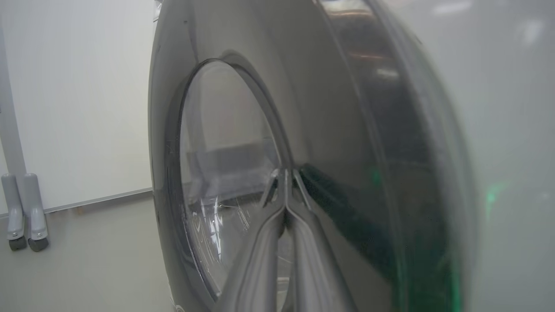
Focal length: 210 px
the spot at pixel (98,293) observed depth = 60.3 centimetres
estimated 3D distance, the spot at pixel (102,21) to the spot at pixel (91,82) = 23.4 centimetres
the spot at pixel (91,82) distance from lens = 81.2 centimetres
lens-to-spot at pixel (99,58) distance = 80.2 centimetres
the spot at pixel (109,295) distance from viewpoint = 60.0 centimetres
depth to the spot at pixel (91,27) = 76.4 centimetres
